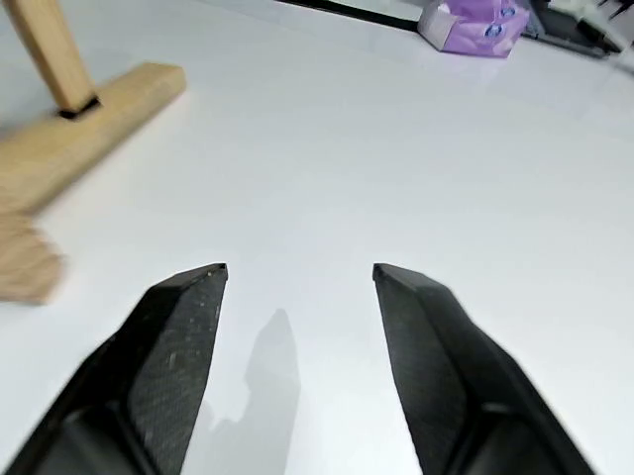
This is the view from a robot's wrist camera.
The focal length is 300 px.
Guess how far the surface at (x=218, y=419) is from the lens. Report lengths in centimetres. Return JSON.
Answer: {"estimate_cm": 12.1}
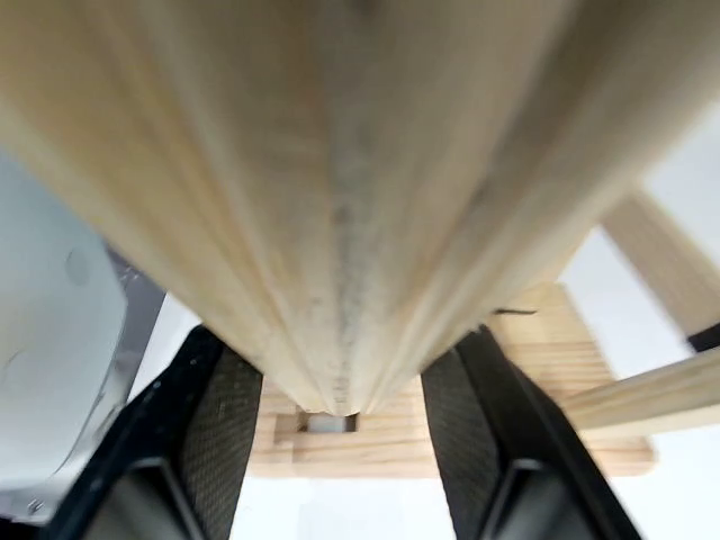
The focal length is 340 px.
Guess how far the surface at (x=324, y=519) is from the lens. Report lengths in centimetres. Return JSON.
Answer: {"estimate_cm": 19.3}
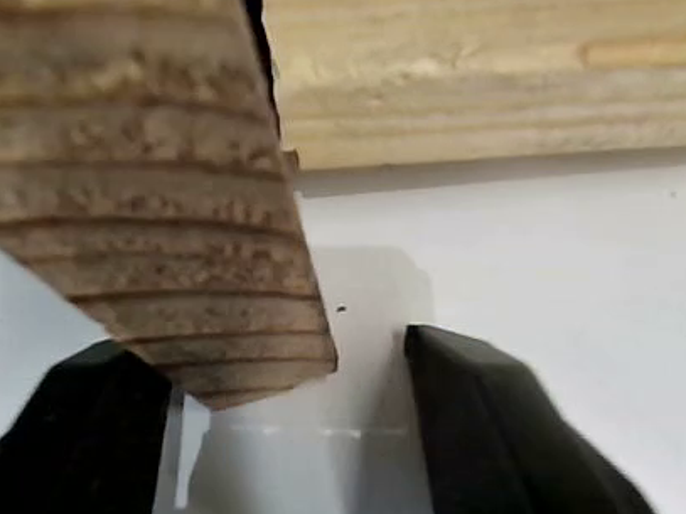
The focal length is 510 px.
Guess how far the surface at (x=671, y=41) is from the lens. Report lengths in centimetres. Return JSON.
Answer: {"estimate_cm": 10.1}
